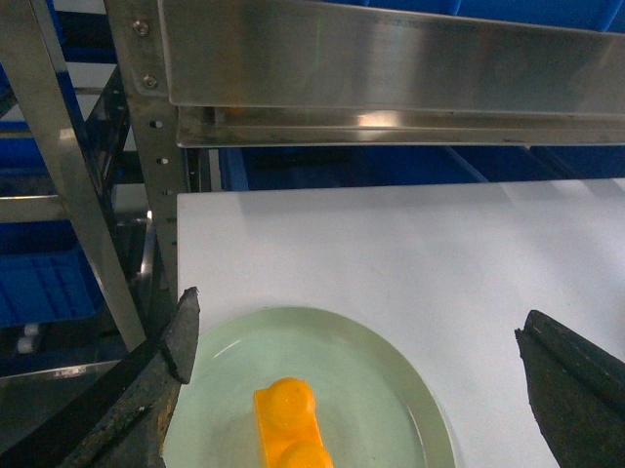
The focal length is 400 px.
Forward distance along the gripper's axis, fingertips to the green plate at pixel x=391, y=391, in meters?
0.101 meters
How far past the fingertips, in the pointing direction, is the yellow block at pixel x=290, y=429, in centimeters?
4.5 centimeters
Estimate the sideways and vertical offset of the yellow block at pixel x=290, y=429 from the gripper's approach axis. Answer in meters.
Left 0.025 meters, down 0.107 meters
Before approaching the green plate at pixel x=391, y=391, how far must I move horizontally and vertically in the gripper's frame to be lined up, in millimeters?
Right 36 millimeters, down 148 millimeters
